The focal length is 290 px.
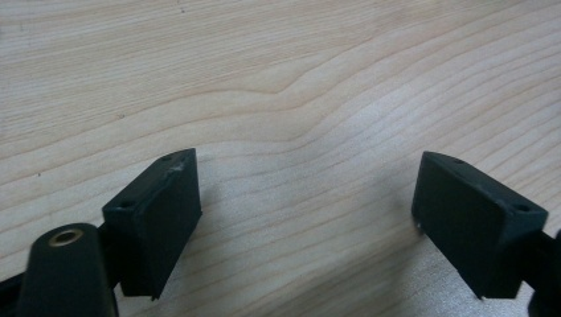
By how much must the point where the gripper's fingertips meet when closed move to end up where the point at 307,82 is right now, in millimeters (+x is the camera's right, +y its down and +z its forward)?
(3, -42, 15)

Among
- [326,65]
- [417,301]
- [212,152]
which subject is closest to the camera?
[417,301]

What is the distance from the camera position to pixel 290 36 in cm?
14.3

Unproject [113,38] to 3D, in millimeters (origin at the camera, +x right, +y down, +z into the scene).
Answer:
(-83, -60, 142)

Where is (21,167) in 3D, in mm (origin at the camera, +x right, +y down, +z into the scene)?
(-100, 3, 110)

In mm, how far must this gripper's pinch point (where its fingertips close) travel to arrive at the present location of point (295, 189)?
10

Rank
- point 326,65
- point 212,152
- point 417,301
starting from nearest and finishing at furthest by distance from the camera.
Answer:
point 417,301
point 212,152
point 326,65

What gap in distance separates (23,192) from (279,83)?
4.24 inches

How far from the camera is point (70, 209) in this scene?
102mm

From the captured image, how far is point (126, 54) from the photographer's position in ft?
0.451

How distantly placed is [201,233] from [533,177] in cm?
12.4

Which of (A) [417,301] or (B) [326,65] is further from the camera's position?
(B) [326,65]

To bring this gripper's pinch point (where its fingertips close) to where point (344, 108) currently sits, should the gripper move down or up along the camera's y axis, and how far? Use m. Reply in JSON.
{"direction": "up", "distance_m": 0.029}

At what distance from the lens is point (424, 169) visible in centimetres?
8.5

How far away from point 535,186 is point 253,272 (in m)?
0.107

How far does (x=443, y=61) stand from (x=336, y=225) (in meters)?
0.096

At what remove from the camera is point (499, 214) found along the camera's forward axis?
6.1 cm

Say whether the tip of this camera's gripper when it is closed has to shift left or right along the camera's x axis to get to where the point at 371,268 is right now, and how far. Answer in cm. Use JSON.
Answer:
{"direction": "right", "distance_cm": 2.0}

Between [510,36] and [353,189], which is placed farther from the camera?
[510,36]

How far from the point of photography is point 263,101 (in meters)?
0.124

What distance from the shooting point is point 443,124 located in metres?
0.118

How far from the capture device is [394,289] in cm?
9.0

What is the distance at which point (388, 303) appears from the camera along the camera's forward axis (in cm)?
8.8

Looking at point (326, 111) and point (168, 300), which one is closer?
point (168, 300)

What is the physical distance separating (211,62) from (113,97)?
0.150 feet

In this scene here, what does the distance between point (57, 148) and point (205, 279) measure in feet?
0.265

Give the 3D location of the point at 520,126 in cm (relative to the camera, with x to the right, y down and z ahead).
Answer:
(9.9, -1.4, 11.8)
